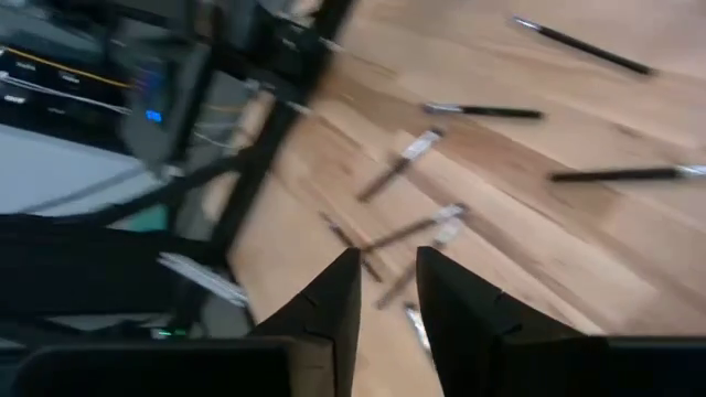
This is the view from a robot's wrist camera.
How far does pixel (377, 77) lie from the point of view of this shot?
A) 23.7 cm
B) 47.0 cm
B
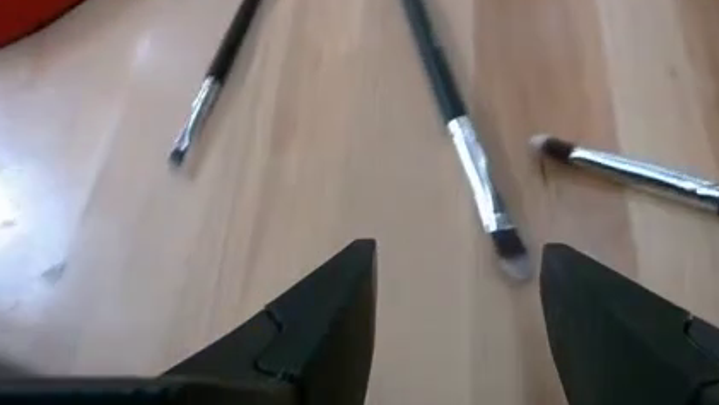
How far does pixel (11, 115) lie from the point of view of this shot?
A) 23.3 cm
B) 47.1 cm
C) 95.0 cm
A
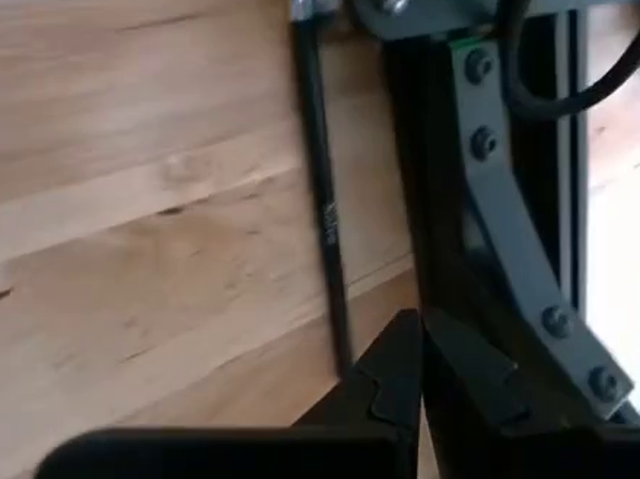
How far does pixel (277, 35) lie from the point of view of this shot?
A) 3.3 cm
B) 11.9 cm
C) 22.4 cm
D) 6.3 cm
B
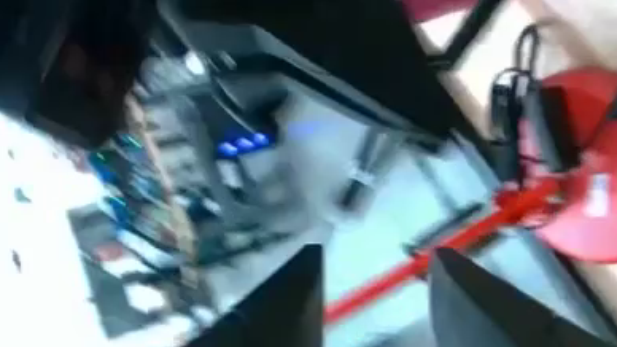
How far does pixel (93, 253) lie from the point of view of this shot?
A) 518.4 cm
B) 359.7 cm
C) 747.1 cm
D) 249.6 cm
B
